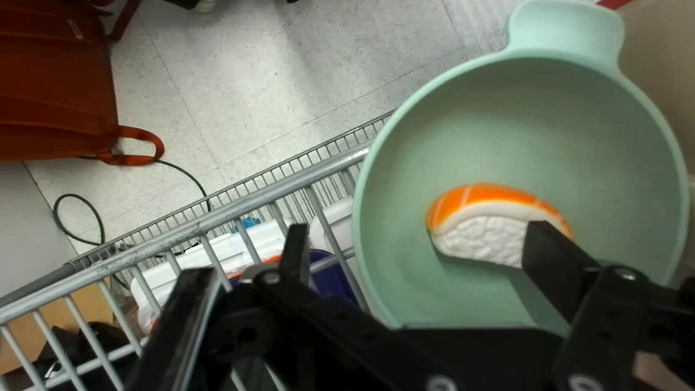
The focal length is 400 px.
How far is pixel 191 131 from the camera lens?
0.891 m

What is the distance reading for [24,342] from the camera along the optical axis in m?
0.615

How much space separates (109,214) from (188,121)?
28.6 cm

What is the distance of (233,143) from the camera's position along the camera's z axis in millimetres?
895

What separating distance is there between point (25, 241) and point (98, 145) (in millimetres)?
245

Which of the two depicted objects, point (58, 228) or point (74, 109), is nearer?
point (74, 109)

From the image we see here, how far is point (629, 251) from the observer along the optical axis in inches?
5.77

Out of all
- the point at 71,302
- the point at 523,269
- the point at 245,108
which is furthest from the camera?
the point at 245,108

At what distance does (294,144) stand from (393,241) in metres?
0.745

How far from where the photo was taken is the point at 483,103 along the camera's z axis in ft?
0.492

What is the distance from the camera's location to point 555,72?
0.134 meters

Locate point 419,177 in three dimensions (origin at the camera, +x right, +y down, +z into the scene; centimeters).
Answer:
(3.1, -0.7, 16.8)

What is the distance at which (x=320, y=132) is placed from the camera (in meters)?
0.891

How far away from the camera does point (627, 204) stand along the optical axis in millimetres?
146

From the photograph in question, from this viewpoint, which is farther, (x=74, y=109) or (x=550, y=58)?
(x=74, y=109)

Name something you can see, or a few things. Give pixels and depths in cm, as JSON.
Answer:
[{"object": "pale green bowl", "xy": [522, 125], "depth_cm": 15.5}, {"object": "apple slice", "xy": [482, 233], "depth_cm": 16.7}]

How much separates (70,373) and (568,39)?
281 millimetres

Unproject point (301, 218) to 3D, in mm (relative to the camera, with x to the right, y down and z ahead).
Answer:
(-99, 50, 876)
